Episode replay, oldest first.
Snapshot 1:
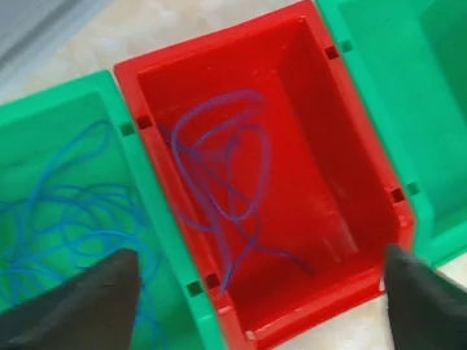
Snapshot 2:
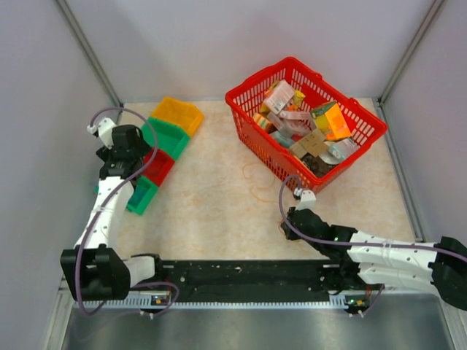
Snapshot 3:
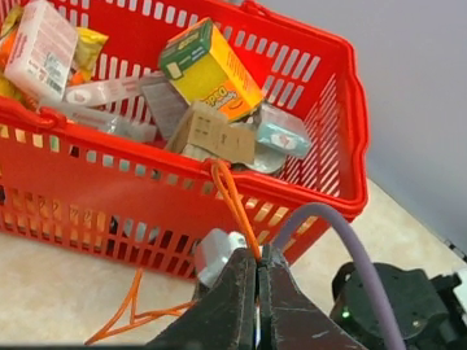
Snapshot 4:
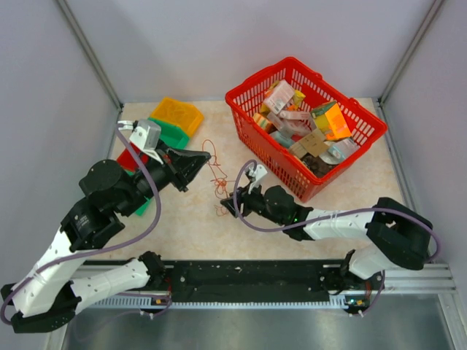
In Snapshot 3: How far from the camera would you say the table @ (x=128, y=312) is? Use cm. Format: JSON {"answer_cm": 59.2}
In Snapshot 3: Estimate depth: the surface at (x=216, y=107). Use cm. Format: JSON {"answer_cm": 67.9}
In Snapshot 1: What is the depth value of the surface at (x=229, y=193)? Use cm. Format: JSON {"answer_cm": 34.3}
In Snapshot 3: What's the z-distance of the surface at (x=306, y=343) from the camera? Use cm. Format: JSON {"answer_cm": 7.8}
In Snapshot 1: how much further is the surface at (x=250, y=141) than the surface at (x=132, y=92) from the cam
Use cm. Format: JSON {"answer_cm": 8.3}
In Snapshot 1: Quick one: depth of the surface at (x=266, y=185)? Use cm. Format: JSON {"answer_cm": 34.7}
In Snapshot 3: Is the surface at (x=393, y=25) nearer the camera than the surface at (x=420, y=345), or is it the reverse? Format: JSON {"answer": "surface at (x=420, y=345)"}
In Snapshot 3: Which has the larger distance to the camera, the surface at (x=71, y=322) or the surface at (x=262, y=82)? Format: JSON {"answer": "surface at (x=262, y=82)"}
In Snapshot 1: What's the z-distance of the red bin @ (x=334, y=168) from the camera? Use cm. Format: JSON {"answer_cm": 32.9}
